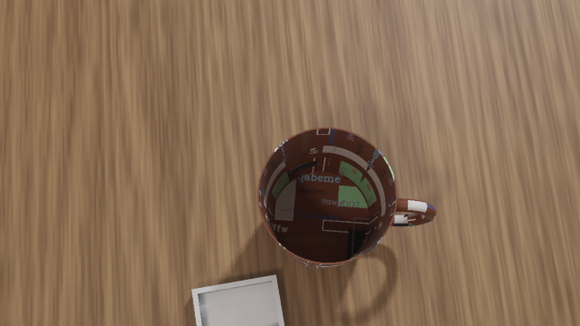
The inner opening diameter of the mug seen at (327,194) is 3.8 in.
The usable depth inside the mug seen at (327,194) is 4.1 in.
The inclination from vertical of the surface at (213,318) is 90°.
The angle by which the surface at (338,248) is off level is 0°.
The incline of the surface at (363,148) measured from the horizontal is 87°.
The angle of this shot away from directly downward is 14°.
